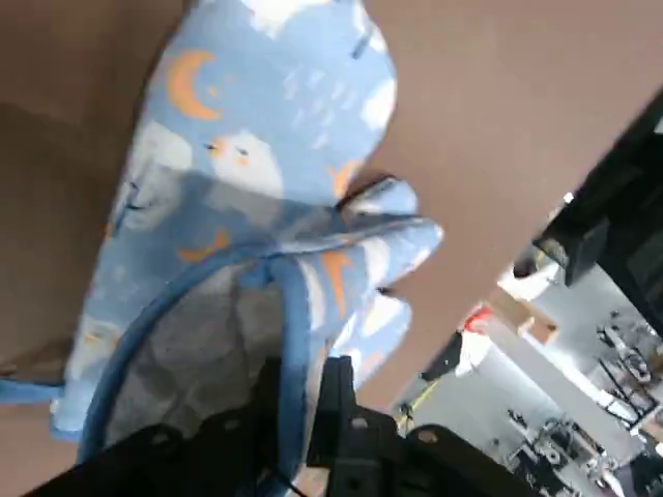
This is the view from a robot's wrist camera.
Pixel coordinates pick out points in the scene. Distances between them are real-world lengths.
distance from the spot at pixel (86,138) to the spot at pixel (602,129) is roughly 38.2 cm
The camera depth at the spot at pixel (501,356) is 288.3 cm.
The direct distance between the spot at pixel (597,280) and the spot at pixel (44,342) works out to 332.7 cm.
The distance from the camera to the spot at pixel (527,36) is 23.9 cm.
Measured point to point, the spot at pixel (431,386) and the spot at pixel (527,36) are 258.6 cm apart.
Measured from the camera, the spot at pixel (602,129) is 34.2 cm away.
